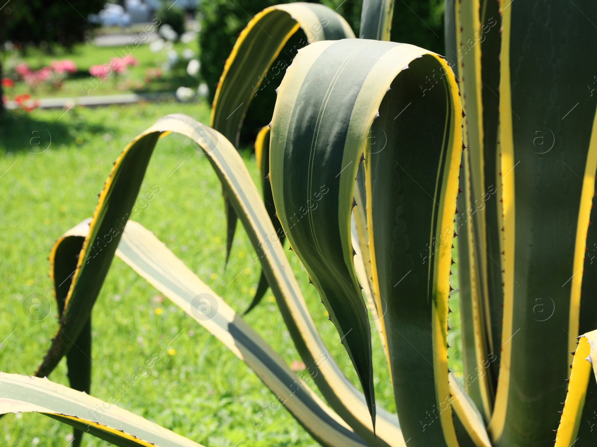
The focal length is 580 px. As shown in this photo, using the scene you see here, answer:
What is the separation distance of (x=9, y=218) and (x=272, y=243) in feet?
12.9

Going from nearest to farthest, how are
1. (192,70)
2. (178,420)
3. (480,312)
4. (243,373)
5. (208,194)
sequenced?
(480,312) < (178,420) < (243,373) < (208,194) < (192,70)

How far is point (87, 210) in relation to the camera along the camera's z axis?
4674mm

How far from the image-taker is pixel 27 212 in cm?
460

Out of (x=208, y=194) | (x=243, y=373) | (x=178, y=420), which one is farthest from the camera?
(x=208, y=194)

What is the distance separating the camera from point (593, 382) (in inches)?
29.9

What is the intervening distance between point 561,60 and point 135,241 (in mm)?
1034

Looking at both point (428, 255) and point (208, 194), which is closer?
point (428, 255)

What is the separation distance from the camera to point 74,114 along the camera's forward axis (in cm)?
842

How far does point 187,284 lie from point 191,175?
421 centimetres

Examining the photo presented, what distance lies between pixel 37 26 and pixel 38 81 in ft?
6.69

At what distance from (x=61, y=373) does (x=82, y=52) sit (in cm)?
1690

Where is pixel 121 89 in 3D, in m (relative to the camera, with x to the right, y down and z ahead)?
(-3.27, -2.47, 10.57)

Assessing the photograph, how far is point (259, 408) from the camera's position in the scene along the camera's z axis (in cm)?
218

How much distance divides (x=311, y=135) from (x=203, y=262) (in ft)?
9.97

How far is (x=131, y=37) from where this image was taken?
75.1 ft

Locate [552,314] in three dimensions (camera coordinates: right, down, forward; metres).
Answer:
(0.44, 0.16, 1.01)

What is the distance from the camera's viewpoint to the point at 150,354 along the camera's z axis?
266 cm

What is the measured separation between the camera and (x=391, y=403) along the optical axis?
2.26 metres

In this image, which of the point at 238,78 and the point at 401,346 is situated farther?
the point at 238,78

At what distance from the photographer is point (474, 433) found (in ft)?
3.72

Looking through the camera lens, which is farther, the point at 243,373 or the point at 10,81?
the point at 10,81

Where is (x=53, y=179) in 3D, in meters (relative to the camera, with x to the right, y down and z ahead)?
(-2.36, -0.42, 5.50)
